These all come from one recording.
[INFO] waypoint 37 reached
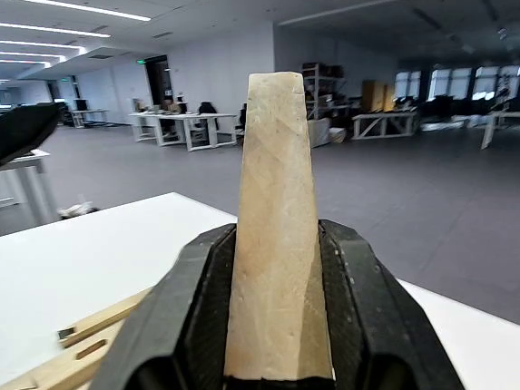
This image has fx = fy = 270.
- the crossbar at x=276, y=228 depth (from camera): 3.6 inches
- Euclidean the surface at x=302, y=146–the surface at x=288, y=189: 0.8 inches
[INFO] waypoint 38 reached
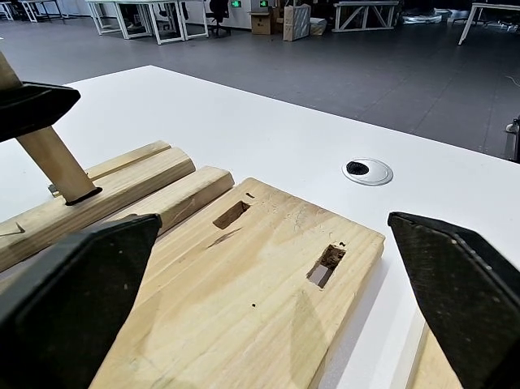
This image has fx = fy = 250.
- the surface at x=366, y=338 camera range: 6.1 inches
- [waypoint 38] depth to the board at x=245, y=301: 5.7 inches
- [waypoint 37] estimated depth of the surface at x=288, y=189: 3.9 inches
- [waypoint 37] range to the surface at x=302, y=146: 4.3 inches
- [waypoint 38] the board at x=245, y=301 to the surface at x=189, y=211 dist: 4.7 inches
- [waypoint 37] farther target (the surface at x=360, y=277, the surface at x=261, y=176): the surface at x=261, y=176
